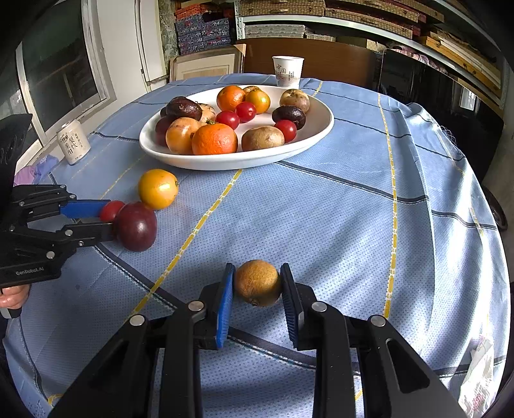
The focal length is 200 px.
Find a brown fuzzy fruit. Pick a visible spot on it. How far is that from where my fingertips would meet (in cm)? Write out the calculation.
Where the fingertips would meet: at (260, 273), depth: about 12.9 cm
Brown fuzzy fruit: at (257, 285), depth: about 10.3 cm
Forward = object depth - fingertip depth = 10.3 - 12.9 = -2.6 cm
Right of the fingertips: about -0.2 cm
Down from the fingertips: about -0.1 cm
Straight-line distance = sqrt(forward^2 + right^2 + down^2) = sqrt((-2.6)^2 + (-0.2)^2 + (-0.1)^2) = 2.6 cm
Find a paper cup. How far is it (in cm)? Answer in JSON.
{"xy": [288, 71], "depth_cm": 35.2}
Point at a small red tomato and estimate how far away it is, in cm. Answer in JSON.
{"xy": [111, 210], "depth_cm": 14.4}
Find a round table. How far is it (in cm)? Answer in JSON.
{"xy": [321, 209], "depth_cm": 16.5}
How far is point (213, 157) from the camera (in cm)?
15.3
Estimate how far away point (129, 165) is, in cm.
22.9
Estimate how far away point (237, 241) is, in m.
0.15
